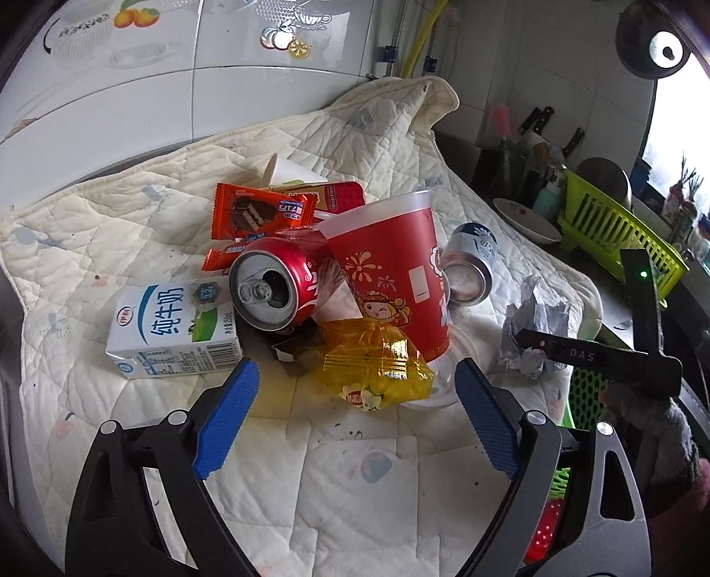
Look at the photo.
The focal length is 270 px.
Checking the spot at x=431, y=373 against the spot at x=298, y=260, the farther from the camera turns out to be the spot at x=298, y=260.
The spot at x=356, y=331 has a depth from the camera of 14.9 centimeters.
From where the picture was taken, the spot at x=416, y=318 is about 17.5 centimeters away.
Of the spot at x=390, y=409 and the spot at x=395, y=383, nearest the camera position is the spot at x=395, y=383.
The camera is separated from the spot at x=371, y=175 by 41.9 centimeters.
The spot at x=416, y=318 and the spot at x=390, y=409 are 7.3 centimeters apart.
